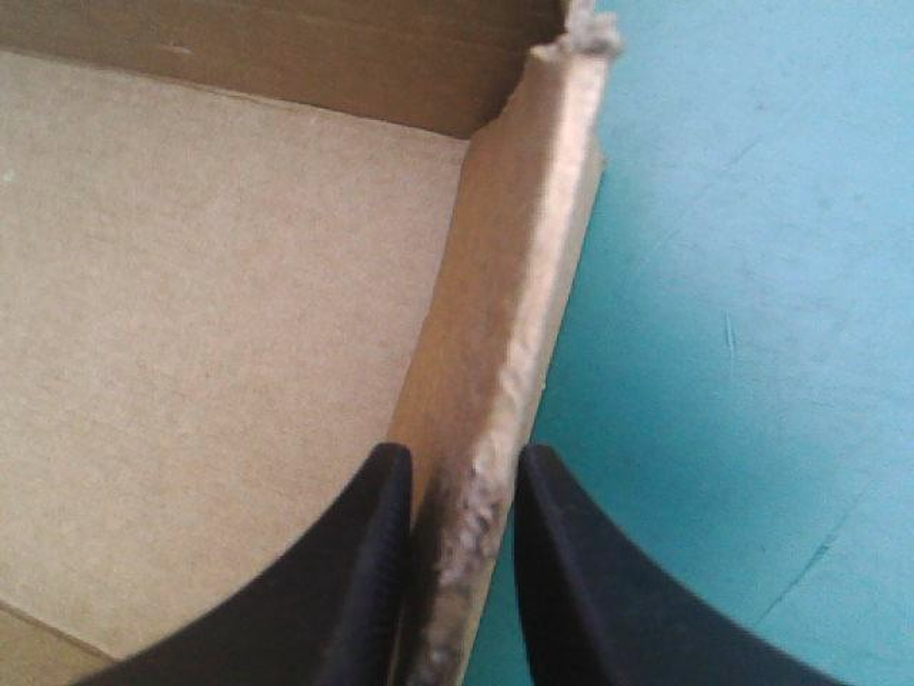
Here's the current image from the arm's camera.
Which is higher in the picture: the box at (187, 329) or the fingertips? the box at (187, 329)
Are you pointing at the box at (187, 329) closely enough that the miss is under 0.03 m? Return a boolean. false
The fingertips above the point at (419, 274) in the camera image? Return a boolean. false
